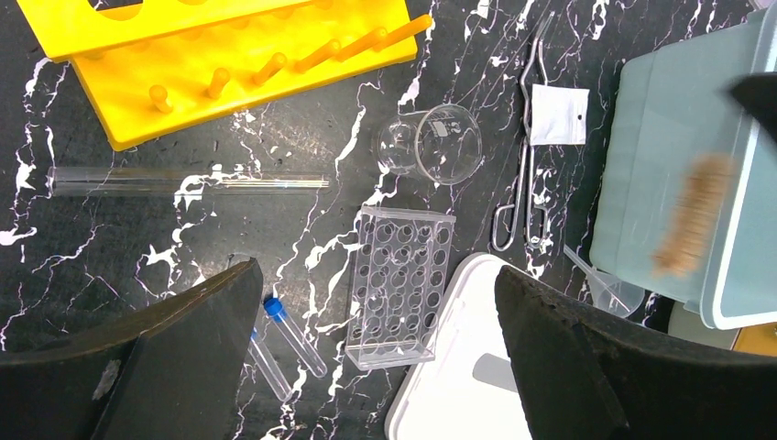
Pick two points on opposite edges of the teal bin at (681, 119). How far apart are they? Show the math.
Physical size ~ 25.4 cm
Edges: (683, 41), (683, 302)
Apparent size = 302 - 41 = 261 px
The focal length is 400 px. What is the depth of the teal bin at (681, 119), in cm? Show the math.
Distance from the camera = focal length * physical size / apparent size = 400 * 25.4 / 261 = 38.9 cm
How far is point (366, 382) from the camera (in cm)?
37.1
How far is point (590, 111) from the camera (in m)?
0.44
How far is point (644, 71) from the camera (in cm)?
42.1
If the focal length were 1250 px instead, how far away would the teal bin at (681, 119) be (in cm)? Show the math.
Distance from the camera = focal length * physical size / apparent size = 1250 * 25.4 / 261 = 121.6 cm
